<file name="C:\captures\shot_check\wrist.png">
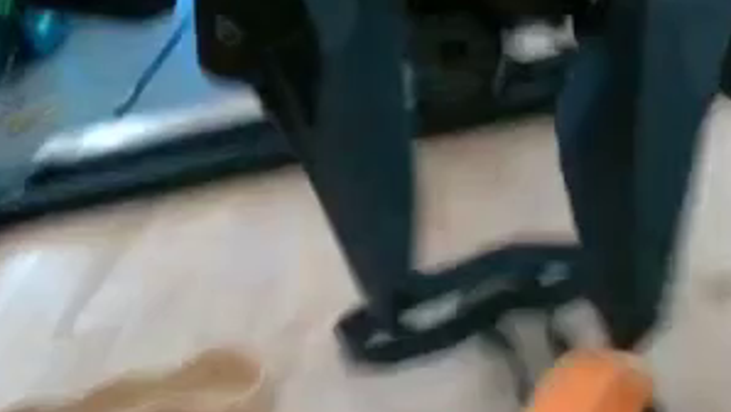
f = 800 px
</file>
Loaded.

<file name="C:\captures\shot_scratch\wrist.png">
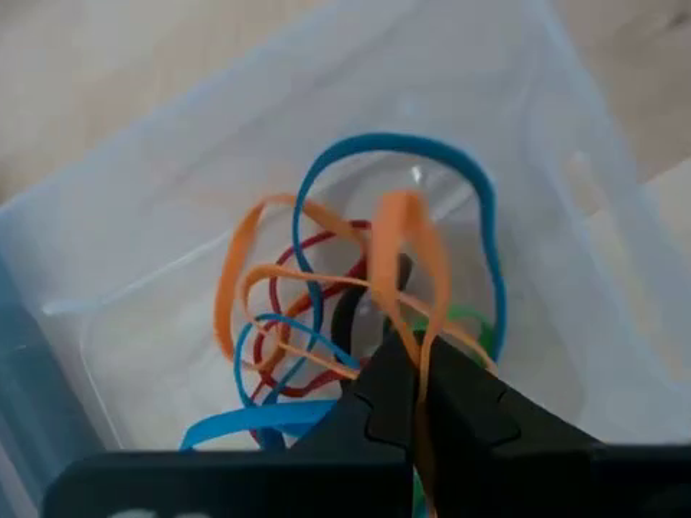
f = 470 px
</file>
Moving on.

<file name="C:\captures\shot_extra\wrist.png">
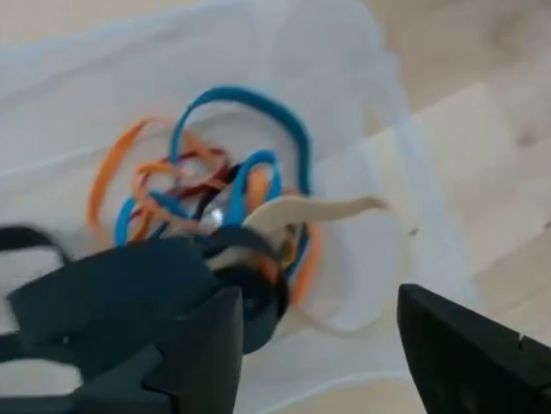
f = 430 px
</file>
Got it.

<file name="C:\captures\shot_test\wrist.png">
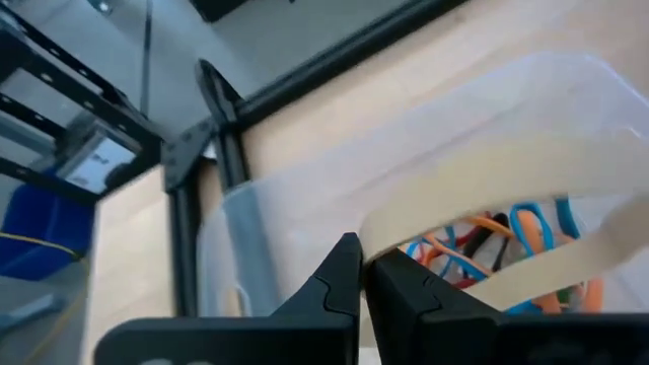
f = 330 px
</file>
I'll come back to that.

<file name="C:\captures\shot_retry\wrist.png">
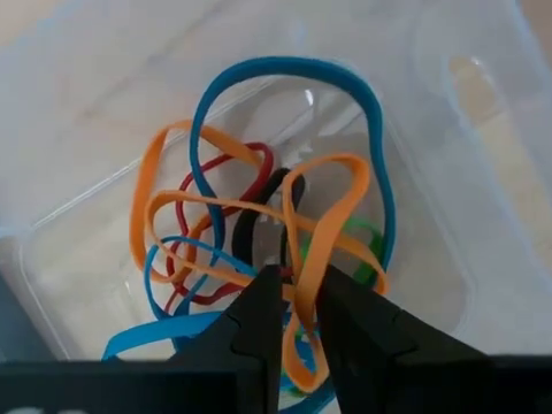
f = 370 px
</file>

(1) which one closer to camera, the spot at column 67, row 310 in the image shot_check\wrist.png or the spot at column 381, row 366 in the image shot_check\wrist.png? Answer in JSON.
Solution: {"estimate": "spot at column 381, row 366 in the image shot_check\\wrist.png"}
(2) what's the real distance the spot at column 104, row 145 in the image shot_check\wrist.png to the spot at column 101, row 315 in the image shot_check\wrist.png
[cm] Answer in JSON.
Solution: {"estimate_cm": 24.5}
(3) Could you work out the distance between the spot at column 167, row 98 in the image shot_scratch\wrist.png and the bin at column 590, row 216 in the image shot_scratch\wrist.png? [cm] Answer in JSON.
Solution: {"estimate_cm": 16.6}
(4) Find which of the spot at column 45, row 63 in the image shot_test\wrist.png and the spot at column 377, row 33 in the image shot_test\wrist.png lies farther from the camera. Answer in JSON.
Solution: {"estimate": "spot at column 45, row 63 in the image shot_test\\wrist.png"}
